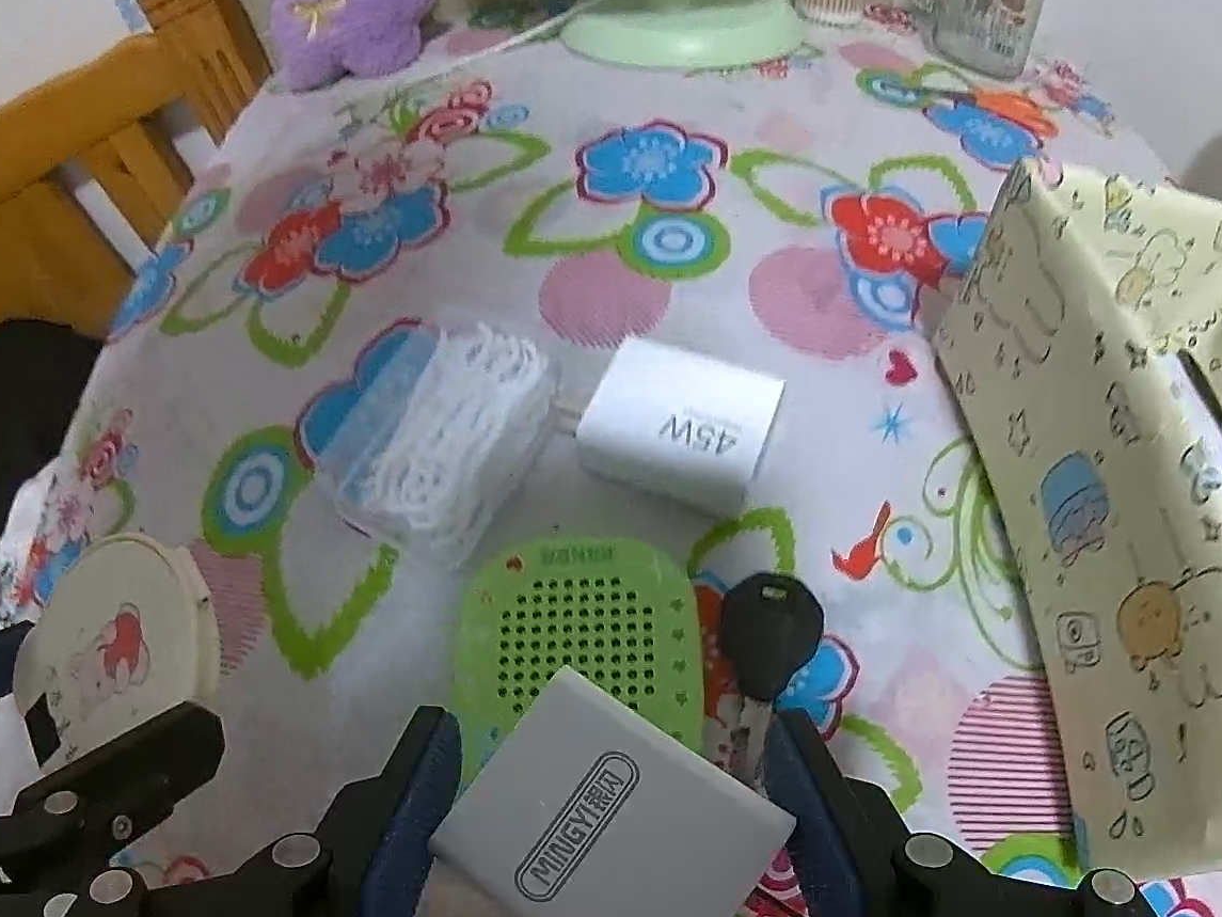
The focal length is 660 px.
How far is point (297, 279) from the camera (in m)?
0.282
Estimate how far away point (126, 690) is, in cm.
12.4
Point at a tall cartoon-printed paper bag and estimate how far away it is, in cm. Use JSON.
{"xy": [1111, 554], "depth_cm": 13.5}
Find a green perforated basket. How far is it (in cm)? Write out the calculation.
Position in the image: (607, 607)
Edge pixels: (454, 667), (699, 635)
Span in the image = sqrt((699 - 454)**2 + (667 - 635)**2) = 247 px
Real span ~ 7.4 cm
Distance from the camera = focal length * real span / span in the image = 660 * 7.4 / 247 = 19.8 cm
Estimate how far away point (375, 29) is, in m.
0.336
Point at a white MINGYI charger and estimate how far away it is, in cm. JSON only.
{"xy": [625, 849], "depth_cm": 9.1}
